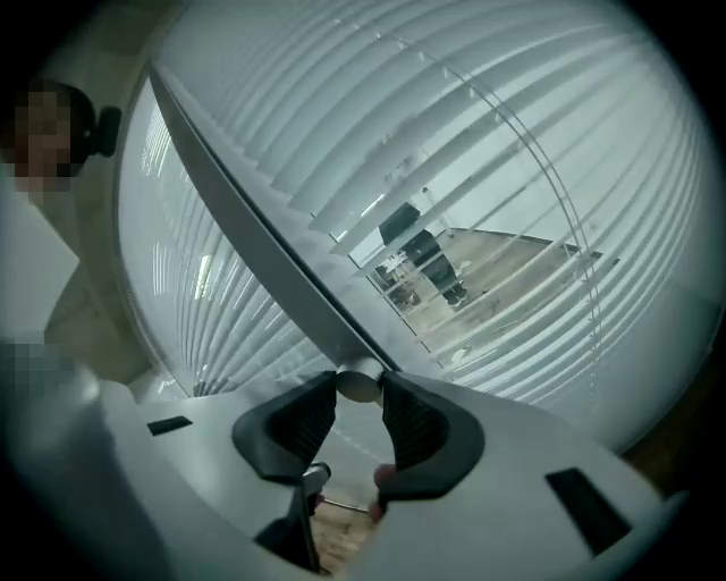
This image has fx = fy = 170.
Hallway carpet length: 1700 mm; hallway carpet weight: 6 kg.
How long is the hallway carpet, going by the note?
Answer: The hallway carpet is 1700 mm long.
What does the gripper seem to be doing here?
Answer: Gripping a round knob
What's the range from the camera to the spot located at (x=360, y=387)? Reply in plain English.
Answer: The range from the camera to the spot located at (x=360, y=387) is 98 mm.
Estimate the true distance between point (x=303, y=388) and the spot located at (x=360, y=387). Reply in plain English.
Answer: Taking depth into account, point (x=303, y=388) and the spot located at (x=360, y=387) are 38 mm apart.
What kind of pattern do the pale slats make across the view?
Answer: They form a series of roughly parallel stripes that look curved through the lens.
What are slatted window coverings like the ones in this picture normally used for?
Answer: Blocking light and giving privacy
